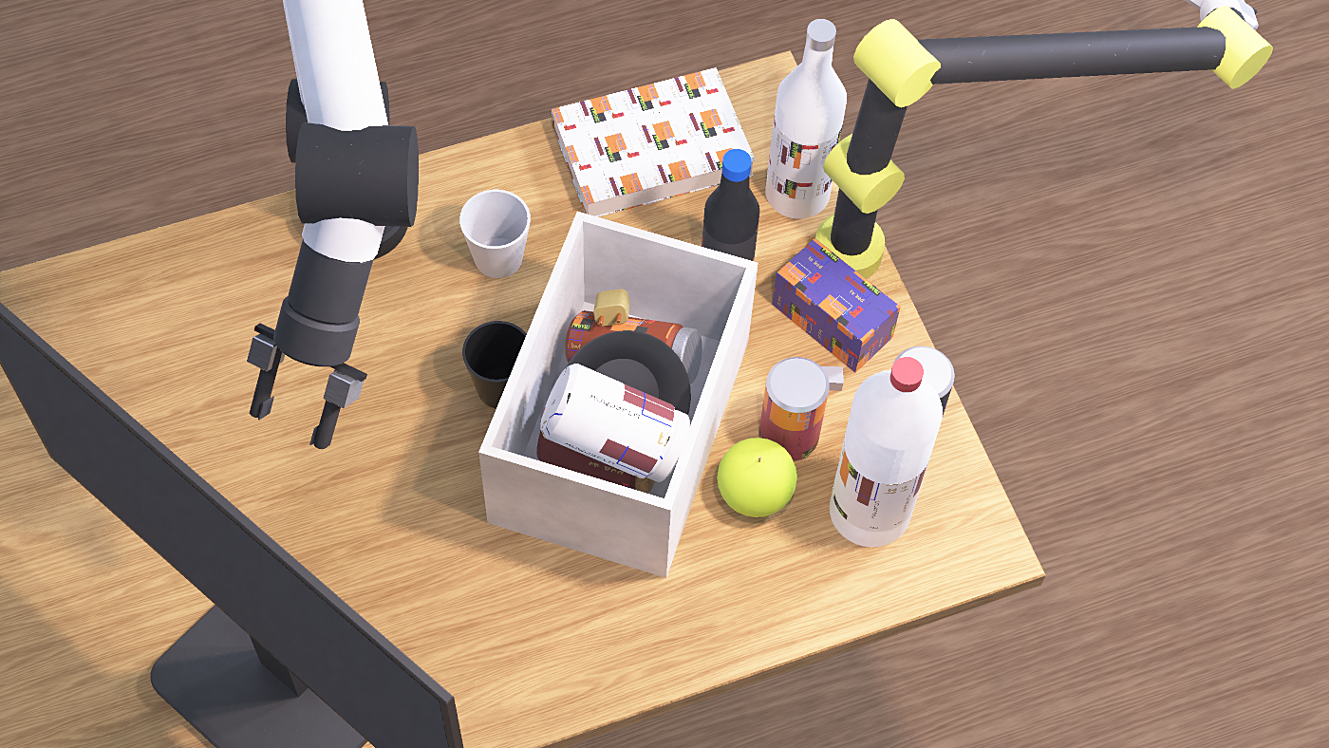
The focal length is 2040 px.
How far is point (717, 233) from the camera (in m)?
2.199
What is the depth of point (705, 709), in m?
2.902
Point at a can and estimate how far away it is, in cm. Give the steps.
Position in the image: (795, 405)
Opposite edges: (764, 402), (823, 414)
Apparent size = sqrt((823 - 764)^2 + (414 - 402)^2) = 60 px
Physical size: about 6.3 cm
Distance = focal length * physical size / apparent size = 2040 * 6.3 / 60 = 214.2 cm
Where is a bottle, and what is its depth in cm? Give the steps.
Position in the image: (806, 128)
Opposite edges: (775, 113), (842, 123)
Apparent size = sqrt((842 - 775)^2 + (123 - 113)^2) = 68 px
Physical size: about 7.3 cm
Distance = focal length * physical size / apparent size = 2040 * 7.3 / 68 = 219.0 cm
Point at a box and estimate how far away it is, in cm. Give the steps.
Position in the image: (835, 305)
Opposite edges: (786, 264), (884, 345)
Apparent size = sqrt((884 - 786)^2 + (345 - 264)^2) = 127 px
Physical size: about 14.1 cm
Distance = focal length * physical size / apparent size = 2040 * 14.1 / 127 = 226.5 cm
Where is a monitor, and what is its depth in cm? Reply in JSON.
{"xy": [239, 579], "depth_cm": 177.9}
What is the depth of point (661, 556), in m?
2.101
